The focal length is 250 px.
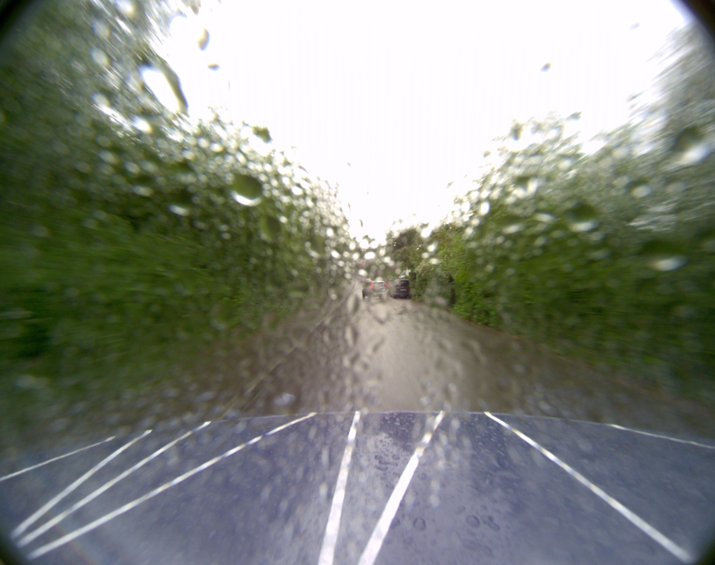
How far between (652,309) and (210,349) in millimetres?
7126

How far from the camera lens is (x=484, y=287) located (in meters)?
7.82

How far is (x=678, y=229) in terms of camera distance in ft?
9.62

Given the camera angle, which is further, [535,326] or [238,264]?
[238,264]

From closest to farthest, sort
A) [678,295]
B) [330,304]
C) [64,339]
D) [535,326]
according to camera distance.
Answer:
[64,339], [678,295], [535,326], [330,304]

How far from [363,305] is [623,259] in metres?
14.4

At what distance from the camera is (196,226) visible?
5579 mm

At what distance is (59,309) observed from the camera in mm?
2714

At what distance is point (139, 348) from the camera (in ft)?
12.7

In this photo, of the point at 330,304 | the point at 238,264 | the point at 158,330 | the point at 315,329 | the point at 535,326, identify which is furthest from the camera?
the point at 330,304

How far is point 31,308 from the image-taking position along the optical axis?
257cm

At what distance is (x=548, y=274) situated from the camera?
16.9 ft

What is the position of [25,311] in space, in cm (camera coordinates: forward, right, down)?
(253, -335, 27)

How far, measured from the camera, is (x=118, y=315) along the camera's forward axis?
332 cm

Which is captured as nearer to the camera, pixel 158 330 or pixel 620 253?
pixel 620 253

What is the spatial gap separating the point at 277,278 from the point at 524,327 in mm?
7895

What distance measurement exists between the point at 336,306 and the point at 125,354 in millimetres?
13440

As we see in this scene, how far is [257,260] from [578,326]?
751 cm

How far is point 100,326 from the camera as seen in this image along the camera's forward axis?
3.03m

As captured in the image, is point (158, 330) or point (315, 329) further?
point (315, 329)

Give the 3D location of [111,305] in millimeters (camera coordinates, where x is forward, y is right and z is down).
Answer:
(3078, -3028, 253)

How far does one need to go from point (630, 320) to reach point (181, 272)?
7290 mm

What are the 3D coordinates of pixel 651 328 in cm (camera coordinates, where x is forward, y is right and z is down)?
(328, 382, 56)
